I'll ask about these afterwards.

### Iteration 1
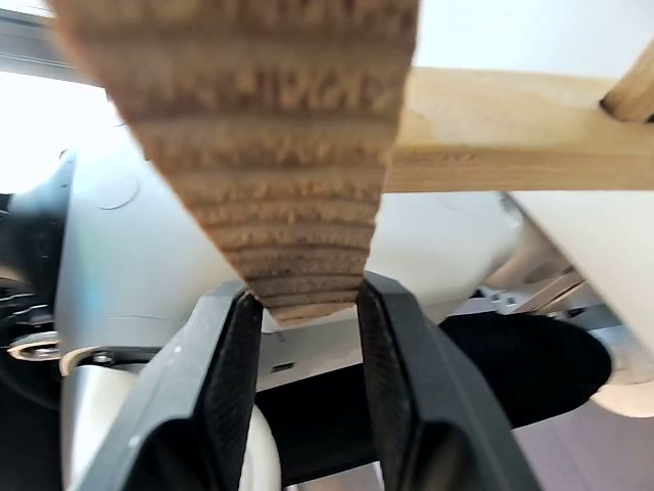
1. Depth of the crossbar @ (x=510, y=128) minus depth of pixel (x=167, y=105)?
4.7 centimeters
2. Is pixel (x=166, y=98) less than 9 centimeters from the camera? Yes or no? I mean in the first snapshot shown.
yes

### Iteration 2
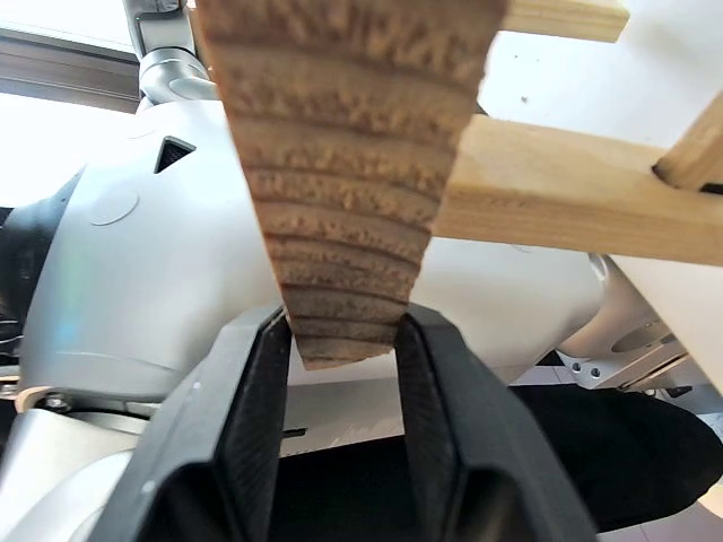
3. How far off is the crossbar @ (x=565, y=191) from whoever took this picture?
8.4 centimeters
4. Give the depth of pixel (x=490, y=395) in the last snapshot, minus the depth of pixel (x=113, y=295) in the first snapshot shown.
-7.4 centimeters
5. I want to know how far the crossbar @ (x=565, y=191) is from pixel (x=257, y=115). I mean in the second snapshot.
7.3 centimeters
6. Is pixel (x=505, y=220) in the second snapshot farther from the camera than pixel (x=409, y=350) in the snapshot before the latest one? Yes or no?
yes
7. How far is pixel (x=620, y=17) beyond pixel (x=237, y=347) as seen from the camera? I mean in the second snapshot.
10.2 centimeters
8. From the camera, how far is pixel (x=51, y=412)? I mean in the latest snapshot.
11.4 centimeters
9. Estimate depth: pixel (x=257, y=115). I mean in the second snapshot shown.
5.2 centimeters
